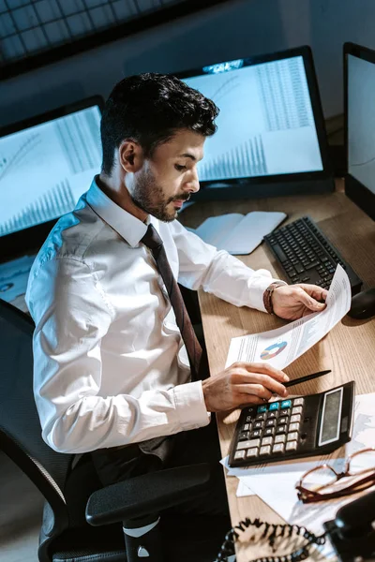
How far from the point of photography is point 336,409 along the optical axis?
102cm

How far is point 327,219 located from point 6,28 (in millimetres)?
1305

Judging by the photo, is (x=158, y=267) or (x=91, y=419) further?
(x=158, y=267)

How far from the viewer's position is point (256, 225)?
6.28 feet

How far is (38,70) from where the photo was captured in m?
2.22

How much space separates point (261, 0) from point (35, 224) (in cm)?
111

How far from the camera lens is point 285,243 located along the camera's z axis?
1.71 metres

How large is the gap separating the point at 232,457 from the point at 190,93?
76 cm

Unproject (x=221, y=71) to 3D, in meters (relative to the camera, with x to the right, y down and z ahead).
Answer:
(0.11, -0.65, 1.91)

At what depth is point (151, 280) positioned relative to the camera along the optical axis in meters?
1.44

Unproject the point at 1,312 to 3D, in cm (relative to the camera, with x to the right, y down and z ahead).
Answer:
(-41, 7, 135)

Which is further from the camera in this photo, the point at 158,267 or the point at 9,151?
the point at 9,151

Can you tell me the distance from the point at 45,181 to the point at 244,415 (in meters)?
1.32

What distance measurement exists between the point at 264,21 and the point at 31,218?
1.07 m

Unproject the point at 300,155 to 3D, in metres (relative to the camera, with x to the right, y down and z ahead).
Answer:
(0.35, -0.39, 1.91)

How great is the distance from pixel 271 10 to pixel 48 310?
149 cm

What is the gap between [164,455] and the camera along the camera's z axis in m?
1.33

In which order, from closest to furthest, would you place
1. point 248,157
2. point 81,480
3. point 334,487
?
point 334,487 < point 81,480 < point 248,157

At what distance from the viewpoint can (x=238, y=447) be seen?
1031 mm

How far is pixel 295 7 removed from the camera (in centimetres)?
215

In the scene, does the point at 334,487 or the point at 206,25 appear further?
the point at 206,25

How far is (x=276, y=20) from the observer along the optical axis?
2164 mm

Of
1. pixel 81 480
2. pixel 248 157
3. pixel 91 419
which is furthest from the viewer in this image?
pixel 248 157
